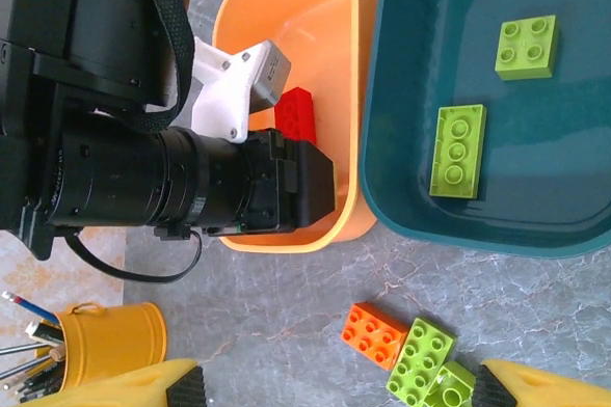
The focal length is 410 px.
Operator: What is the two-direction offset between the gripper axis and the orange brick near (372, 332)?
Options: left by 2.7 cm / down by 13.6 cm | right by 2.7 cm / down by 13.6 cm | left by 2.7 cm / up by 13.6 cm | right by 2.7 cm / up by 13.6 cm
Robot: right by 2.7 cm / down by 13.6 cm
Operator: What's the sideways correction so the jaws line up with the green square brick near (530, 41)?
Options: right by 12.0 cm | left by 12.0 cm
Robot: right by 12.0 cm
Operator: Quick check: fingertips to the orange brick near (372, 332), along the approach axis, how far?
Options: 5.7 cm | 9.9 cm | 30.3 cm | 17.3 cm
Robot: 17.3 cm
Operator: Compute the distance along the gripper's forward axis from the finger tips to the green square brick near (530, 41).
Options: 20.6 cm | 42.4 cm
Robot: 20.6 cm
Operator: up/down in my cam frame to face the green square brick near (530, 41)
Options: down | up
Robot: up
